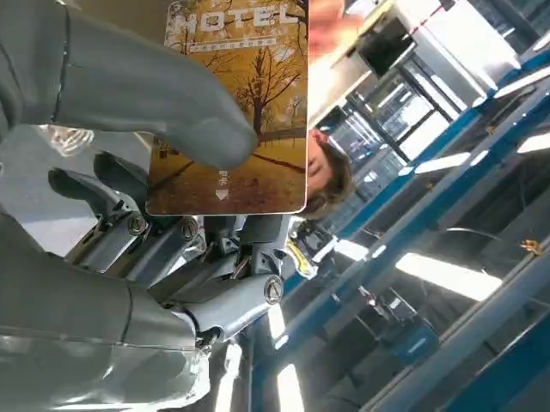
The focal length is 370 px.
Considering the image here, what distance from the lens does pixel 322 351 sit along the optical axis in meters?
3.71

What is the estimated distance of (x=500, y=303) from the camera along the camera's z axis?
2.21 m

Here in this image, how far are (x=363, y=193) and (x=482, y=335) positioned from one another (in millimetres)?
3323

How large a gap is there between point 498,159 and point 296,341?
3.06 m

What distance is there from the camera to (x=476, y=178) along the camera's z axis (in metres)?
4.36

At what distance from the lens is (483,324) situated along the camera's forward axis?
218.7cm

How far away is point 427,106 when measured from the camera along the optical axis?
536.8 cm

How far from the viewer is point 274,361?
3920 millimetres

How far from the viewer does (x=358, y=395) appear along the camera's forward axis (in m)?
3.01

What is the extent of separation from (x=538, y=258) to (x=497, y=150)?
2524mm

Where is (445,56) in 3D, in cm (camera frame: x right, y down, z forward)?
(235.1, -207.9, 532.7)

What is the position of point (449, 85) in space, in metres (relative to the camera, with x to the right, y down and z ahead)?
(2.415, -1.677, 5.344)

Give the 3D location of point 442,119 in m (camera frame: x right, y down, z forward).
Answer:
(2.322, -1.207, 5.373)

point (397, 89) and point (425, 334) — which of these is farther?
point (397, 89)

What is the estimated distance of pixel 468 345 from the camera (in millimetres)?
2165

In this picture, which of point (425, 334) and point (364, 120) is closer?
point (425, 334)

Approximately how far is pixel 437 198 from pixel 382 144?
1.41 m

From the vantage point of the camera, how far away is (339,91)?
306.8 cm

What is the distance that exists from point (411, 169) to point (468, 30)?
2.05 meters

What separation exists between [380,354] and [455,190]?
209.7 centimetres

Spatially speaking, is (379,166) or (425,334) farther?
(379,166)
